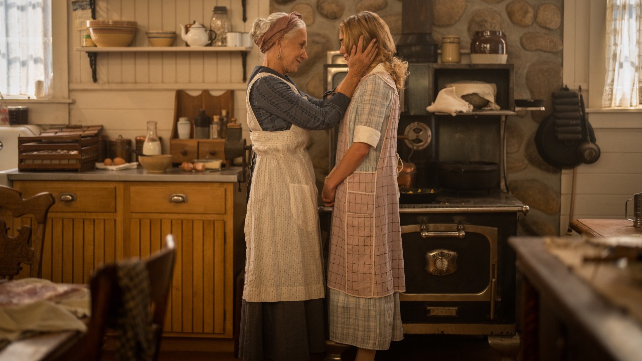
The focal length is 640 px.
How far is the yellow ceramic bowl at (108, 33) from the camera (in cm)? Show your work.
Opposite edges: (87, 26), (137, 26)
True size ≈ 29.2 cm
Size in pixels = 137 − 87 = 50 px
Depth = focal length × true size ÷ size in pixels = 640 × 29.2 ÷ 50 = 373.8 cm
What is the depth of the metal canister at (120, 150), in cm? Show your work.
Opposite edges: (126, 138), (126, 162)
True size ≈ 14.3 cm
Size in pixels = 162 − 138 = 24 px
Depth = focal length × true size ÷ size in pixels = 640 × 14.3 ÷ 24 = 381.3 cm
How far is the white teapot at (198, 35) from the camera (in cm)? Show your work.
Opposite edges: (180, 34), (216, 34)
True size ≈ 20.1 cm
Size in pixels = 216 − 180 = 36 px
Depth = focal length × true size ÷ size in pixels = 640 × 20.1 ÷ 36 = 357.3 cm
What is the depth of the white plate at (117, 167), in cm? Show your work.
Opposite edges: (95, 167), (137, 166)
True size ≈ 23.2 cm
Size in pixels = √((137 − 95)² + (167 − 166)²) = 42 px
Depth = focal length × true size ÷ size in pixels = 640 × 23.2 ÷ 42 = 353.5 cm
